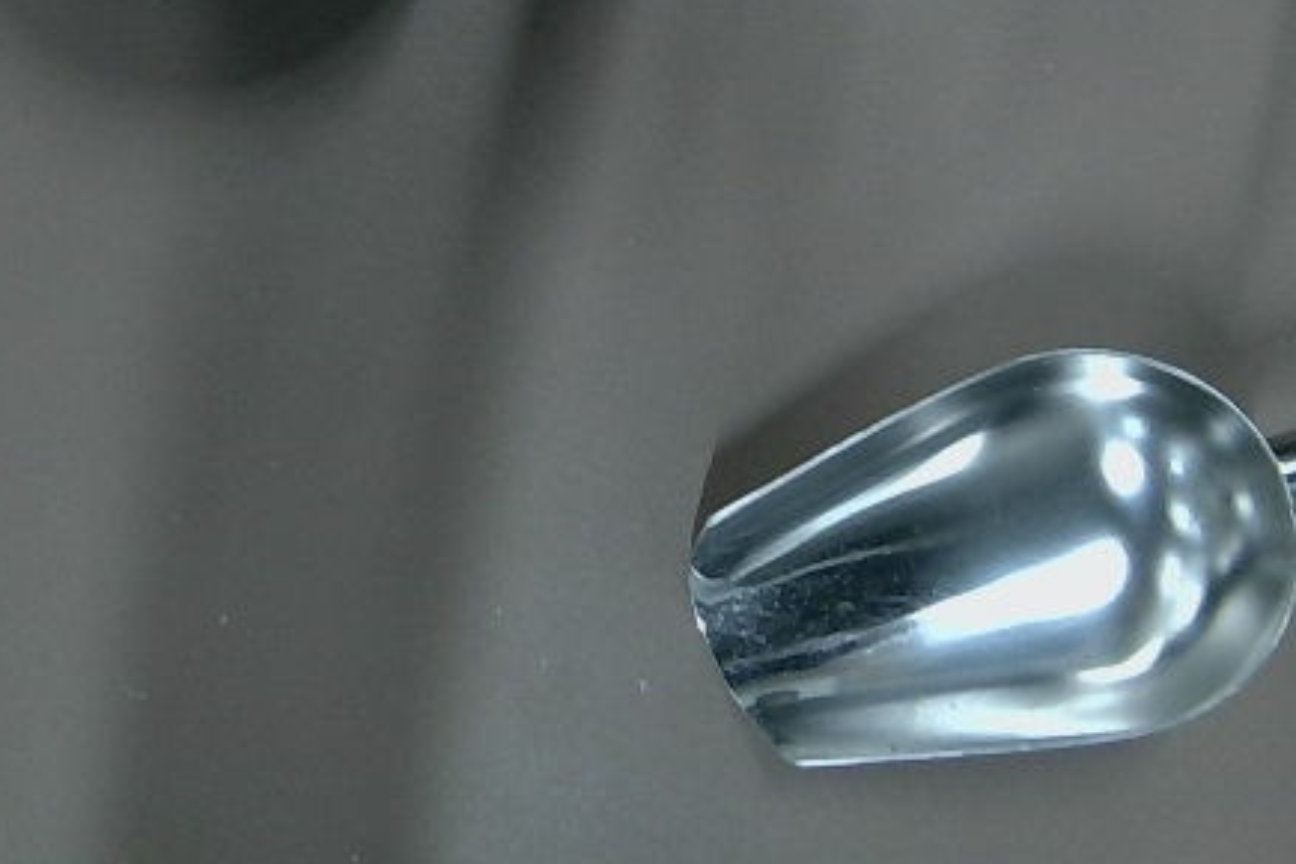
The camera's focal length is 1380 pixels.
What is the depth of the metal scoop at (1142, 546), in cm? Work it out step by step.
Physical size ≈ 9.2 cm
Edges: (1125, 354), (1160, 728)
Size in the image = √((1160 − 1125)² + (728 − 354)²) = 376 px
Distance from the camera = focal length × physical size / size in the image = 1380 × 9.2 / 376 = 33.8 cm
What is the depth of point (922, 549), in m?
0.348
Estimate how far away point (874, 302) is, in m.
0.363
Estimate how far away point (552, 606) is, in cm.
36.9
